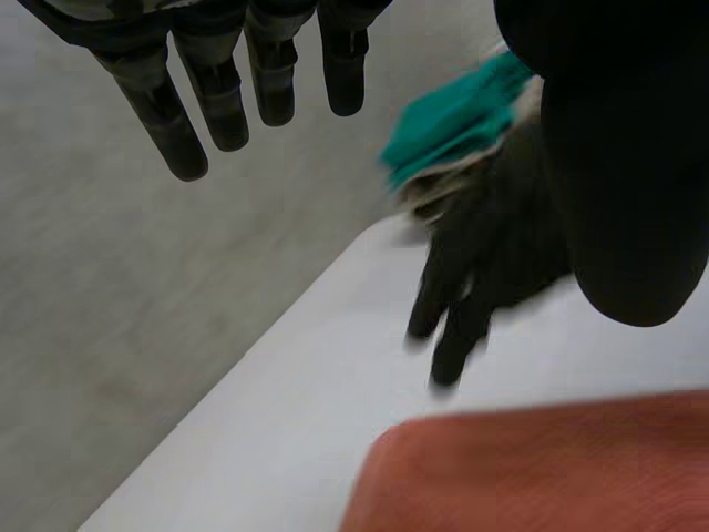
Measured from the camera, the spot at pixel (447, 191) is 25 in away.
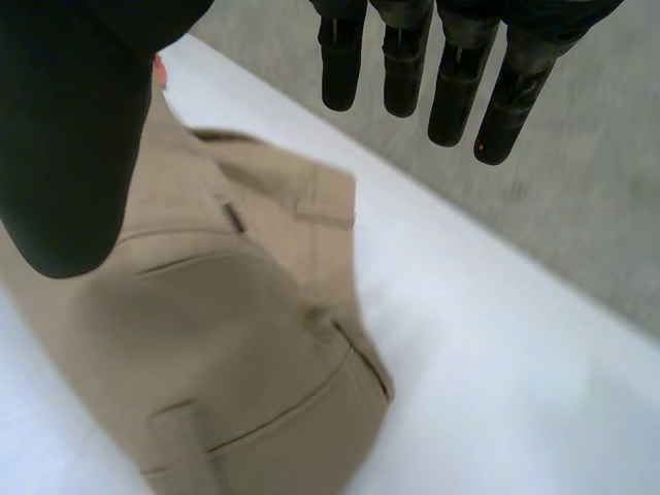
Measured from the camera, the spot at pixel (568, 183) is 22 in away.
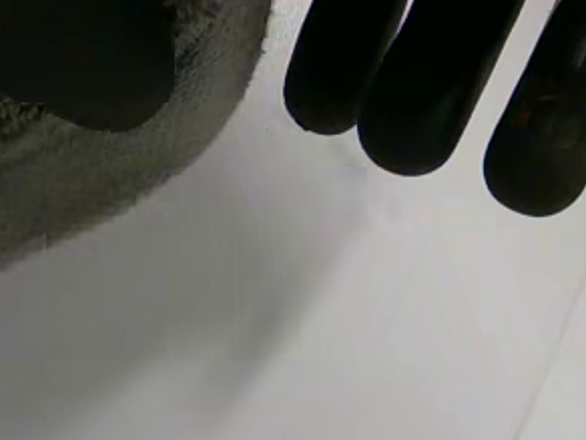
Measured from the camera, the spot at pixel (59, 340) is 7 in away.
